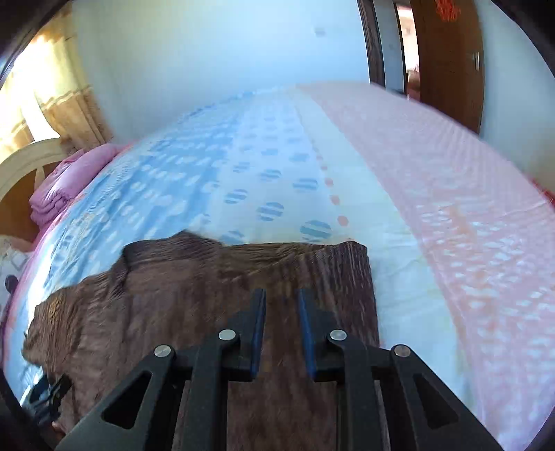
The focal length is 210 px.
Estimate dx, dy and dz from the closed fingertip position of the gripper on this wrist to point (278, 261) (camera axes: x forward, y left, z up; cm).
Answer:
(3.5, 0.2, 2.0)

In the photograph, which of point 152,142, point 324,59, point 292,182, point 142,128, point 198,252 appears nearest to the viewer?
point 198,252

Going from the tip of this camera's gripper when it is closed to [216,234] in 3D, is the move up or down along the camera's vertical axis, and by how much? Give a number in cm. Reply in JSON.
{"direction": "up", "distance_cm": 4.1}

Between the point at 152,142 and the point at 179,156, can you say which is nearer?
the point at 179,156

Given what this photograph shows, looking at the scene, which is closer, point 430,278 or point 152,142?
point 430,278

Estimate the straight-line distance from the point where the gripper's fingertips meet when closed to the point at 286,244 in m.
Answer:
0.056

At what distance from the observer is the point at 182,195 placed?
28.6 cm

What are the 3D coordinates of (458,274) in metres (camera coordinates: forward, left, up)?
(0.126, -0.146, -0.028)

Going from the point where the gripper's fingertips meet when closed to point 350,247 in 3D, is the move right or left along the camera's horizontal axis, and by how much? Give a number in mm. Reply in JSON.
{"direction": "right", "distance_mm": 51}

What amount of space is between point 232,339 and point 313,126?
15.41 inches

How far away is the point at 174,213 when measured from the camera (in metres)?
0.259

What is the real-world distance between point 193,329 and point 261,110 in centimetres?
59.1

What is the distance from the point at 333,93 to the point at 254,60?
4.676 ft

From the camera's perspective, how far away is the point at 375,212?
190mm

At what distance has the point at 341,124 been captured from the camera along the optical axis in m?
0.350

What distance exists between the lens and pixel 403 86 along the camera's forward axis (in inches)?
106.95

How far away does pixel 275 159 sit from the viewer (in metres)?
0.292

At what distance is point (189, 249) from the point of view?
194 millimetres

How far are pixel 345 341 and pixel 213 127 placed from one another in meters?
0.620

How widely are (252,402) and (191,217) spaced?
21.0 centimetres

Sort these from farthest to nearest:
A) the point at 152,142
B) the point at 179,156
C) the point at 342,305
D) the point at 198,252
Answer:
the point at 152,142, the point at 179,156, the point at 198,252, the point at 342,305

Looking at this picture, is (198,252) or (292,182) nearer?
(198,252)

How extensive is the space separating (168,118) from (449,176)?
2.269 m

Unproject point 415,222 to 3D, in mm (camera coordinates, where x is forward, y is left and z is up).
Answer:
(171, -128, 16)

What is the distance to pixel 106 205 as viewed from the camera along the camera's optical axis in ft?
1.262

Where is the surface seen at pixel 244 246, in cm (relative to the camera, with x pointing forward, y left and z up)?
(18.5, 3.0, -0.6)

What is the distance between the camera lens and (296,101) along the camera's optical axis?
53.9 centimetres
